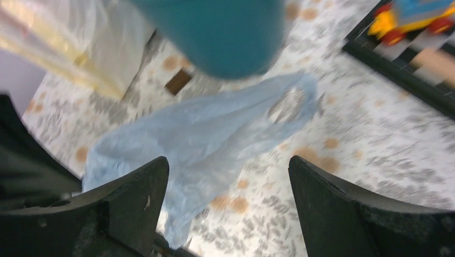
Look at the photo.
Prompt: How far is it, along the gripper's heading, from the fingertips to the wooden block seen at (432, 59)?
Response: 22.5 cm

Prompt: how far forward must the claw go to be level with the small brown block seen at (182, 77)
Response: 33.1 cm

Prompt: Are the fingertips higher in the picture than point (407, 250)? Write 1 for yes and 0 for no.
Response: 1

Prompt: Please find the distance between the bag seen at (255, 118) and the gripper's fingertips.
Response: 30.3 cm

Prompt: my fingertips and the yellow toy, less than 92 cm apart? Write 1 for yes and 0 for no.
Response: 1

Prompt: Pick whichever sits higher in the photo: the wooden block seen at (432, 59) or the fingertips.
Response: the wooden block seen at (432, 59)

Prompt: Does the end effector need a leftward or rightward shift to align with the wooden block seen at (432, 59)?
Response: right

